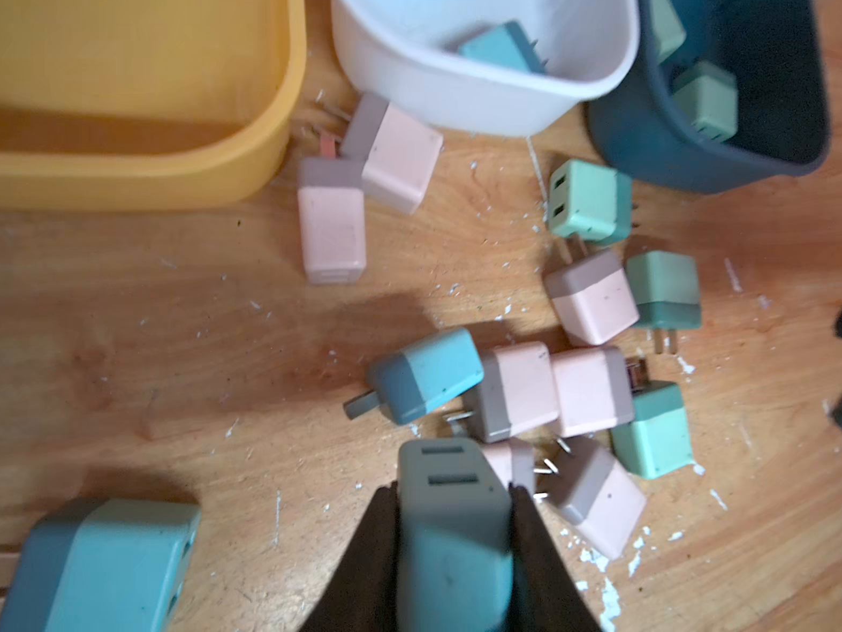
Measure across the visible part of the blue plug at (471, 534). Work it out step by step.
Actual span ~ 2.3 cm
Edges: (400, 534), (510, 534)
Span in pixels = 510 - 400 = 110 px
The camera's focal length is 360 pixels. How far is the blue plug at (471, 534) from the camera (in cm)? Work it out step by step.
Distance from the camera = focal length * actual span / span in pixels = 360 * 2.3 / 110 = 7.5 cm
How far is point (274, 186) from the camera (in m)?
0.18
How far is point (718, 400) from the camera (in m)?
0.26
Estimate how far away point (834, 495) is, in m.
0.29
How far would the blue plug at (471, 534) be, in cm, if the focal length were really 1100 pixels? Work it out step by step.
Distance from the camera = focal length * actual span / span in pixels = 1100 * 2.3 / 110 = 23.0 cm
